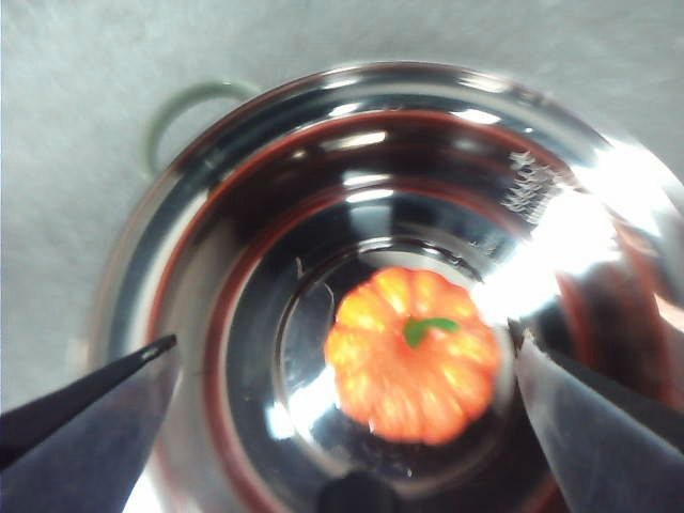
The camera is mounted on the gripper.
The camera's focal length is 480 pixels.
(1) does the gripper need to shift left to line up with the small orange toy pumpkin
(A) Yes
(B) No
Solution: (B)
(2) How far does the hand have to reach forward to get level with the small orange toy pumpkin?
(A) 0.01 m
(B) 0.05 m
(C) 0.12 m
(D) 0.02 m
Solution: (B)
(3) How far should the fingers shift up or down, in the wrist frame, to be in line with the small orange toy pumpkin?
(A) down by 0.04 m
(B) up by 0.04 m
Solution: (A)
